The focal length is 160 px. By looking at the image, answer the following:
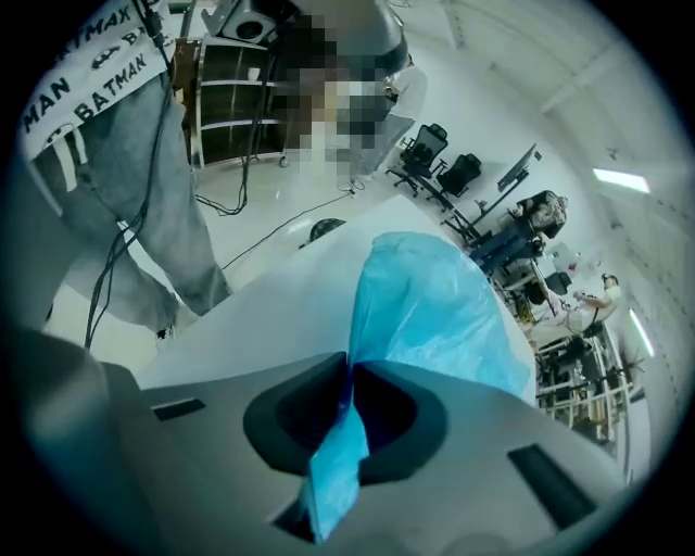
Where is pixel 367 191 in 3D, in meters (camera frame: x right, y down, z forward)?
(0.228, -1.063, 1.931)

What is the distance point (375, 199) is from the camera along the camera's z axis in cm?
190.9

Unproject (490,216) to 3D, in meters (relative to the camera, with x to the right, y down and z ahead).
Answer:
(2.610, -1.088, 2.368)

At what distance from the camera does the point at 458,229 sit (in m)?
2.240

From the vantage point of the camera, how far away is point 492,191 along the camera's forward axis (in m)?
2.151

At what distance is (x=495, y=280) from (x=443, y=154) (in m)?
2.451

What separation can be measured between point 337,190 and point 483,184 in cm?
266.5

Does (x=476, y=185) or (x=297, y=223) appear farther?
(x=476, y=185)

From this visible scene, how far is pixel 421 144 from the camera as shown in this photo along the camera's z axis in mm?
1926

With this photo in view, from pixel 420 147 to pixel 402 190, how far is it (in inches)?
29.52

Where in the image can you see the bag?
(434, 315)

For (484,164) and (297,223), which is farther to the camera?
(484,164)

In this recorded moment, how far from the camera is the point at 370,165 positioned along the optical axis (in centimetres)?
174.6

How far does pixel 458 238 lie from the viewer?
2.249 m

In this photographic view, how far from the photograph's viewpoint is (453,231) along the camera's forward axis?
2.265m

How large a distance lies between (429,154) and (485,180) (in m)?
1.252

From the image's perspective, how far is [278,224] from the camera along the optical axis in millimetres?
1350

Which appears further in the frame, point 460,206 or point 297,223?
point 460,206
